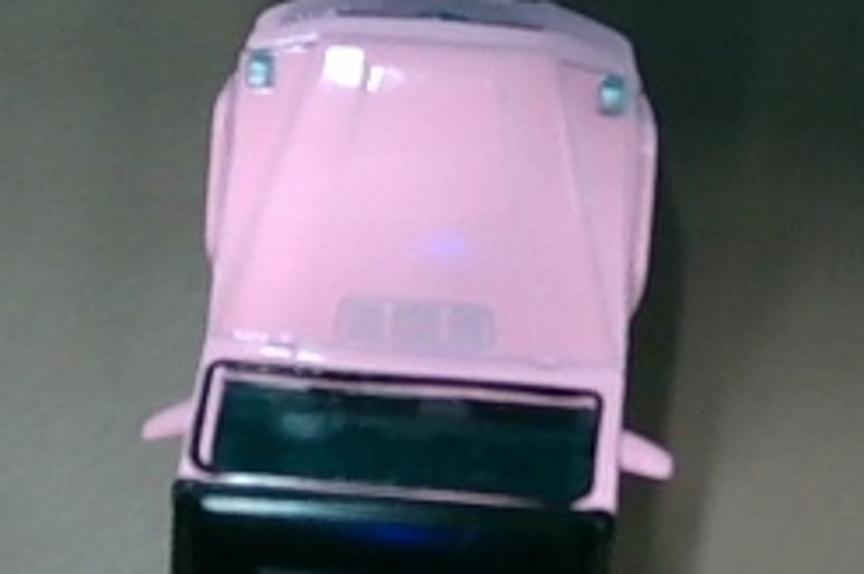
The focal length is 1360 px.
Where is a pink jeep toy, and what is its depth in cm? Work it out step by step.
Location: (435, 155)
Endpoints: (206, 228), (646, 257)
Size in pixels = sqrt((646 - 206)^2 + (257 - 228)^2) = 441 px
Actual size ≈ 5.0 cm
Distance = focal length * actual size / size in pixels = 1360 * 5.0 / 441 = 15.4 cm
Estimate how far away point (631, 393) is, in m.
0.203
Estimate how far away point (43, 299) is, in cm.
20.3
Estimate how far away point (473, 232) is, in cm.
14.9
